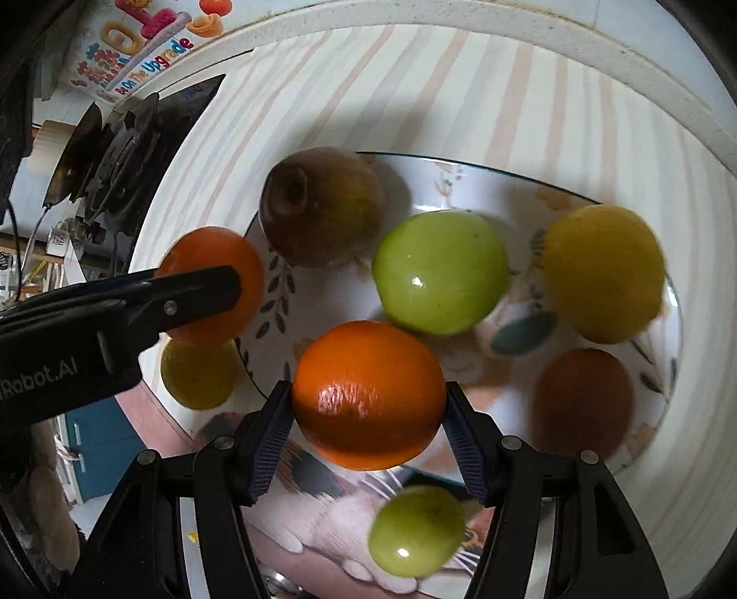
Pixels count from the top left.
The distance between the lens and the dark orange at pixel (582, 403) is 0.080 metres.
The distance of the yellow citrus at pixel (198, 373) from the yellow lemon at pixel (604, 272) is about 0.214 metres.
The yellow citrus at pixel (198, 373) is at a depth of 0.154 metres.
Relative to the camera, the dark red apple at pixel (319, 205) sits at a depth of 0.114 metres.
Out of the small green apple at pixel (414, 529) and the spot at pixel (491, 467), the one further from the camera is the small green apple at pixel (414, 529).
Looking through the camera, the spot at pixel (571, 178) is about 0.135 metres away.
